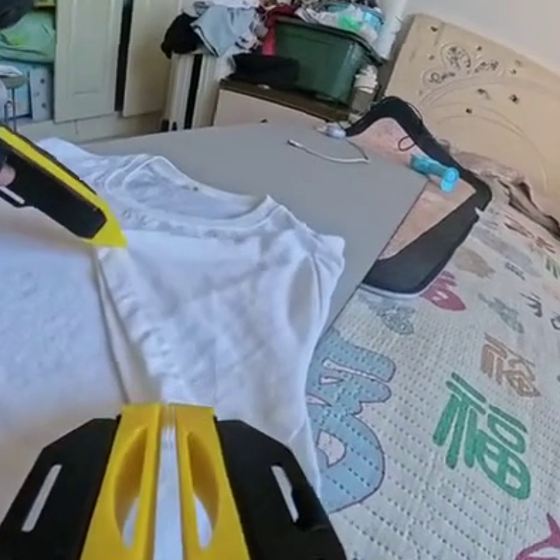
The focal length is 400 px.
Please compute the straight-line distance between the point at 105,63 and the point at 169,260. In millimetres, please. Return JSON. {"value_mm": 2733}
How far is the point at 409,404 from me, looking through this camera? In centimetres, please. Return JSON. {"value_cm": 31.6}
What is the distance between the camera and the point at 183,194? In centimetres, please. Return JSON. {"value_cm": 51.4}
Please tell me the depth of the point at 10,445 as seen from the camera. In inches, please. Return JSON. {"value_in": 6.4}
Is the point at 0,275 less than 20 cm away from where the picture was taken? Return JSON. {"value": false}
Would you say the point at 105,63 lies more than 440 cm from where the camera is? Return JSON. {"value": false}
